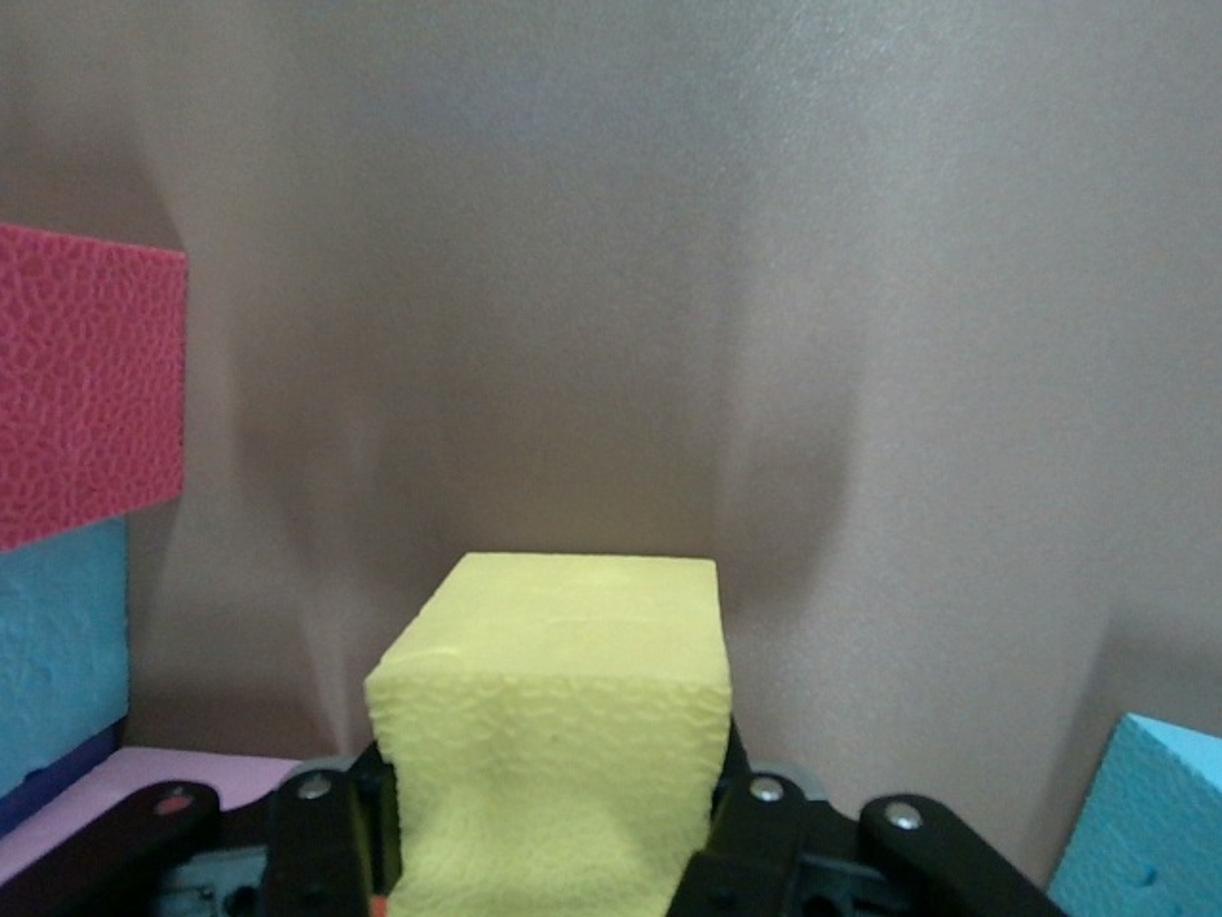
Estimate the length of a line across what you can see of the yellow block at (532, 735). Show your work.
Physical size ≈ 5.7 cm
Edge pixels: (377, 735), (726, 735)
Size in the image = 726 - 377 = 349 px
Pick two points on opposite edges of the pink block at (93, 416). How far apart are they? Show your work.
Physical size ≈ 5.7 cm
Edge pixels: (93, 241), (93, 520)
Size in the image = 520 - 241 = 279 px
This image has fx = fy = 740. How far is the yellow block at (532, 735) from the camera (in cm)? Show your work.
Distance from the camera = focal length · physical size / size in the image = 740 · 5.7 / 349 = 12.1 cm
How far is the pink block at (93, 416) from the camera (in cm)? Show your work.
Distance from the camera = focal length · physical size / size in the image = 740 · 5.7 / 279 = 15.1 cm
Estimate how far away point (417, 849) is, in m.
0.13
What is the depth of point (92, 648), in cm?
17.9
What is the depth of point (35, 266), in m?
0.13
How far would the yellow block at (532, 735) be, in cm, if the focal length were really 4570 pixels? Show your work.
Distance from the camera = focal length · physical size / size in the image = 4570 · 5.7 / 349 = 74.6 cm
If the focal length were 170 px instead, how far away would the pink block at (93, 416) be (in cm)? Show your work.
Distance from the camera = focal length · physical size / size in the image = 170 · 5.7 / 279 = 3.5 cm
